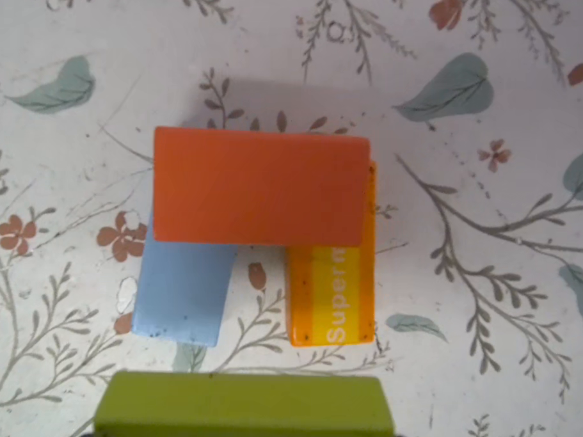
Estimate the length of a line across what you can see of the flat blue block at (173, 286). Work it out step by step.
True size ≈ 2.8 cm
Endpoints: (139, 279), (225, 298)
Size in the image = sqrt((225 - 139)^2 + (298 - 279)^2) = 88 px
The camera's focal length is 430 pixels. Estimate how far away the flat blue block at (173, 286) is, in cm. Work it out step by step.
Distance = focal length * true size / size in the image = 430 * 2.8 / 88 = 13.7 cm
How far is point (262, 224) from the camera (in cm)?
12.0
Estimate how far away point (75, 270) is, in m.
0.149
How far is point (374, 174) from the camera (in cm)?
13.7
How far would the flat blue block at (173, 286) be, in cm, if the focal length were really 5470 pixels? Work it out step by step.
Distance = focal length * true size / size in the image = 5470 * 2.8 / 88 = 174.0 cm
